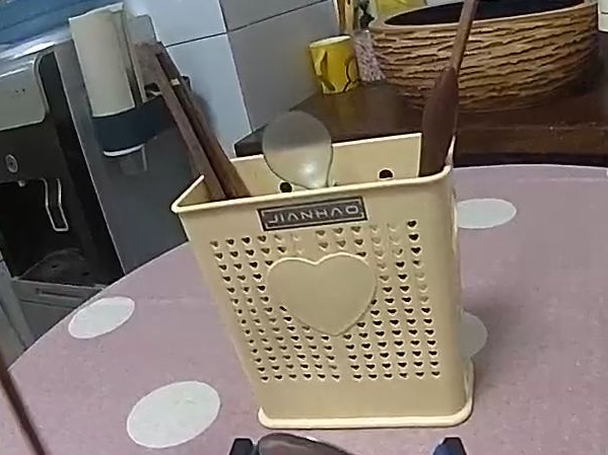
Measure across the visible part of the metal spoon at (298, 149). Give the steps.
Real span: about 3.7 cm
Endpoints: (262, 149), (332, 149)
Span in pixels = 332 - 262 = 70 px
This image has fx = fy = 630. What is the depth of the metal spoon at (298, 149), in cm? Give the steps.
Distance from the camera = focal length * real span / span in pixels = 630 * 3.7 / 70 = 33.3 cm
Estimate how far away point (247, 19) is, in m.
1.032
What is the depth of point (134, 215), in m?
1.054
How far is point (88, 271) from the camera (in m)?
1.067
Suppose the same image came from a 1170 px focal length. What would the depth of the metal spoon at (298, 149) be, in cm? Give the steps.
Distance from the camera = focal length * real span / span in pixels = 1170 * 3.7 / 70 = 61.8 cm
